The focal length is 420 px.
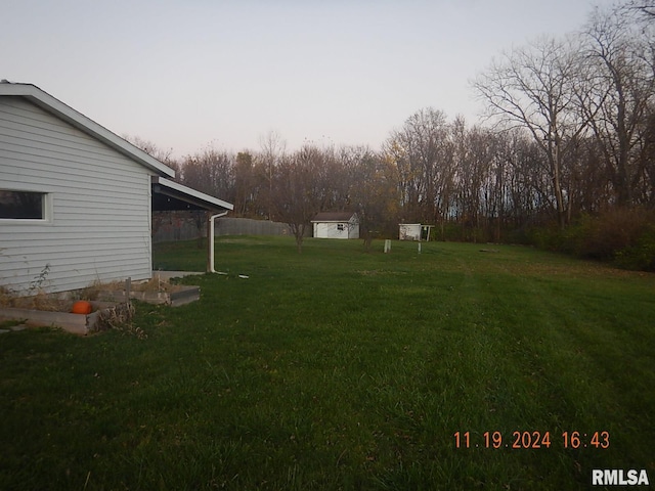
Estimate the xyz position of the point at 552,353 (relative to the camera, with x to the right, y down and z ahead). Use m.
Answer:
(2.78, 1.34, 5.20)

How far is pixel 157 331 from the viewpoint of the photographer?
235 inches

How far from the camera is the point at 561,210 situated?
33.0 m

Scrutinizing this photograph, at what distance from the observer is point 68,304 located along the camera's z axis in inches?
264

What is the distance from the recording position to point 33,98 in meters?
7.14

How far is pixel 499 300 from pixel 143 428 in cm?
807

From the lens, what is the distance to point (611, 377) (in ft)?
14.4

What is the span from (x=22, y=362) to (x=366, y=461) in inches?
155

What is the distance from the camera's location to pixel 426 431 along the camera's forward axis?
319 centimetres

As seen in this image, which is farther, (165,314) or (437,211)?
(437,211)

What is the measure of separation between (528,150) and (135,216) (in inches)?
1657

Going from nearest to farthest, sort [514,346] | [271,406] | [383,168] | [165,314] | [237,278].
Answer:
[271,406] → [514,346] → [165,314] → [237,278] → [383,168]

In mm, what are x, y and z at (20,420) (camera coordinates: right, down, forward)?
(-2346, 1343, 3213)

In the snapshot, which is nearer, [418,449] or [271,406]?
[418,449]

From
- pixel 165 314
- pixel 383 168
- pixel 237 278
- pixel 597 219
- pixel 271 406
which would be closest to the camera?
pixel 271 406

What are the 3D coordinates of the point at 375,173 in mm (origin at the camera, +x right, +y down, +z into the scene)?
(5469, -8292, 48250)

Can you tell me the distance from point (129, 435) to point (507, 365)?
382 centimetres

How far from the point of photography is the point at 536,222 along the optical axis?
41938 millimetres

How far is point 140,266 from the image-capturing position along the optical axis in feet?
32.0

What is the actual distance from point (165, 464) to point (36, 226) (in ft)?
21.0

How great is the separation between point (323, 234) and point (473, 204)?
1716cm

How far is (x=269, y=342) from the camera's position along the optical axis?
5547 millimetres

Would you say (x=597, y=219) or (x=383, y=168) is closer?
(x=597, y=219)
